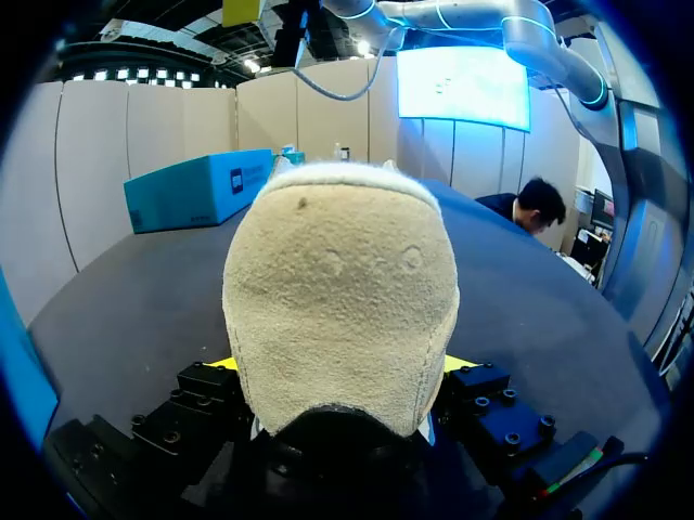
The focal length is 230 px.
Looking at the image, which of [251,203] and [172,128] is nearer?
[251,203]

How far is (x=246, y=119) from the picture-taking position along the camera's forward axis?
7.022 feet

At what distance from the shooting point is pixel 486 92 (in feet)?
3.235

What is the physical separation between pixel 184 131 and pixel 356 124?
1.793 m

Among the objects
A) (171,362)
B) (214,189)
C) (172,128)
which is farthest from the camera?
(172,128)

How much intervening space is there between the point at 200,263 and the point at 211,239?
0.085 meters

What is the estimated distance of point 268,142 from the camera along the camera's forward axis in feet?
7.365

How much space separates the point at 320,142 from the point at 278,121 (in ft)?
1.909

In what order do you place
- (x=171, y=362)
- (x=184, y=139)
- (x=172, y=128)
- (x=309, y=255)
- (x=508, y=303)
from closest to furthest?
(x=309, y=255) → (x=171, y=362) → (x=508, y=303) → (x=172, y=128) → (x=184, y=139)

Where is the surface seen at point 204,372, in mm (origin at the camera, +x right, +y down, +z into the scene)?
(-49, 37, 63)

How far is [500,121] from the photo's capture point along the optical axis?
3.394 ft

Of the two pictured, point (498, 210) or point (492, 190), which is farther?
point (492, 190)

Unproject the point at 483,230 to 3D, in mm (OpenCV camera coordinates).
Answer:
(260, -66, 371)

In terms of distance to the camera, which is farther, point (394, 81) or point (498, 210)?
point (394, 81)

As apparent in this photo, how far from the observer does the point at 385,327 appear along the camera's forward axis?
0.165 ft

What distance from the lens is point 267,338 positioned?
0.051 m

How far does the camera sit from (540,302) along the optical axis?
0.181 metres

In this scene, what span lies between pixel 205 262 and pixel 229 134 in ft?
9.091

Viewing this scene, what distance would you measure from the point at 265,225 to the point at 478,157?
2.229 meters

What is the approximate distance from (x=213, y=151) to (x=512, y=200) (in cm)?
280.1

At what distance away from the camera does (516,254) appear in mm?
286

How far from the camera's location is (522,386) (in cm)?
10.6

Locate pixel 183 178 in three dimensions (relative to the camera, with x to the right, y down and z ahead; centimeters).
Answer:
(-31.2, -17.0, 34.1)
